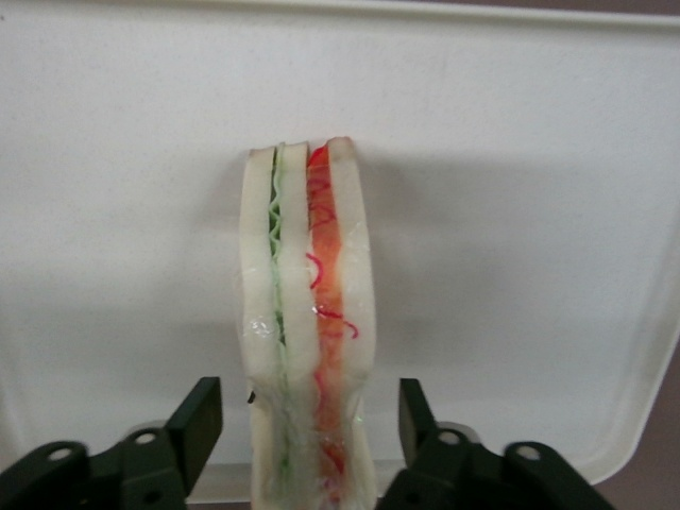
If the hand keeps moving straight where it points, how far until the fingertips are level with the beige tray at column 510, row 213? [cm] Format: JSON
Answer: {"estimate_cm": 5.2}
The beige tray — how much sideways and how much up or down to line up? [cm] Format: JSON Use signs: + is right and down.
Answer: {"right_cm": 9.6, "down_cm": -6.8}
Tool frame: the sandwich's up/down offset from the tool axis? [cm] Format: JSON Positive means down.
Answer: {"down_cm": -3.8}
